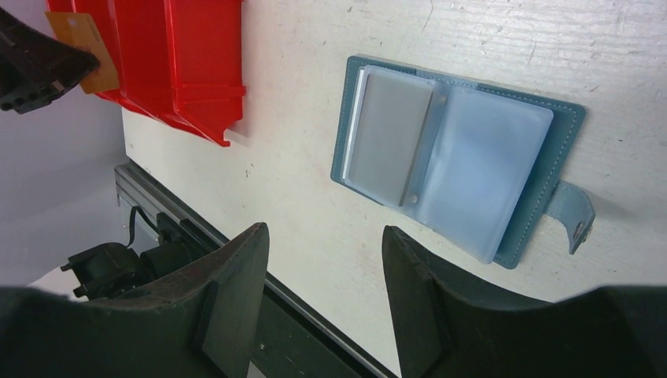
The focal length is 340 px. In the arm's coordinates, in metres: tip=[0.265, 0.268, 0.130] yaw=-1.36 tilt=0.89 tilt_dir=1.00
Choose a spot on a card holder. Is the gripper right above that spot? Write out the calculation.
Card holder: pixel (450, 142)
Spot straight below the gripper: (438, 178)
Offset right in the image ≈ 0.005 m
Offset up in the image ≈ 0.025 m
Image right, in the arm's axes = (cos(yaw), sin(yaw)) = (cos(-1.36), sin(-1.36)) = (0.209, -0.978)
Image up, in the arm's axes = (-sin(yaw), cos(yaw)) = (0.978, 0.209)
Move = offset right · image right + offset up · image up = 0.005 · (0.209, -0.978) + 0.025 · (0.978, 0.209) = (0.025, 0.000) m
New position = tip + move = (0.265, 0.268) + (0.025, 0.000) = (0.290, 0.268) m
Distance to move = √(0.025² + 0.000²) = 0.025 m
Lined up (within 0.02 m)? 0.025 ≥ 0.02, so no
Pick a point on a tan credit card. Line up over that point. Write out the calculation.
Tan credit card: pixel (75, 29)
Spot straight below the gripper: (438, 178)
Offset right in the image ≈ -0.348 m
Offset up in the image ≈ 0.114 m
Image right, in the arm's axes = (cos(yaw), sin(yaw)) = (cos(-1.36), sin(-1.36)) = (0.209, -0.978)
Image up, in the arm's axes = (-sin(yaw), cos(yaw)) = (0.978, 0.209)
Move = offset right · image right + offset up · image up = -0.348 · (0.209, -0.978) + 0.114 · (0.978, 0.209) = (0.039, 0.364) m
New position = tip + move = (0.265, 0.268) + (0.039, 0.364) = (0.304, 0.632) m
Distance to move = √(0.039² + 0.364²) = 0.366 m
Lined up before the move (within 0.02 m)? 0.366 ≥ 0.02, so no
